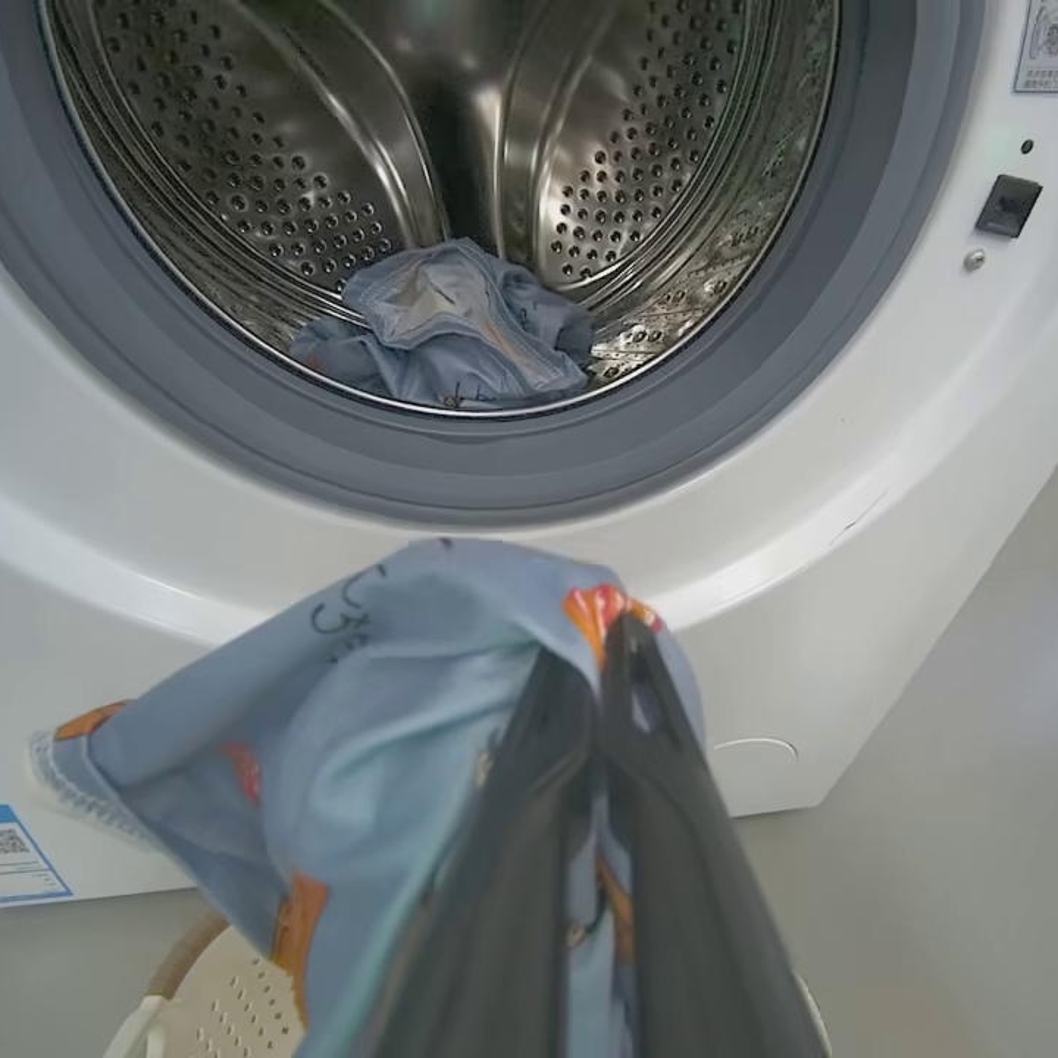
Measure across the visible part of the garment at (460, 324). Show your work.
Actual size ~ 13.1 cm
Endpoints: (350, 304), (590, 348)
Size in pixels = sqrt((590 - 350)**2 + (348 - 304)**2) = 244 px
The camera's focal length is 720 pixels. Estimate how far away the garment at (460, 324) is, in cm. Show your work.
Distance = focal length * actual size / size in pixels = 720 * 13.1 / 244 = 38.7 cm
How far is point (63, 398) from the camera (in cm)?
22.9
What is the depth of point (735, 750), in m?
0.46
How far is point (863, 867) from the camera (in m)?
0.53
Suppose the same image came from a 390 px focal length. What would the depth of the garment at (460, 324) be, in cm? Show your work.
Distance = focal length * actual size / size in pixels = 390 * 13.1 / 244 = 20.9 cm
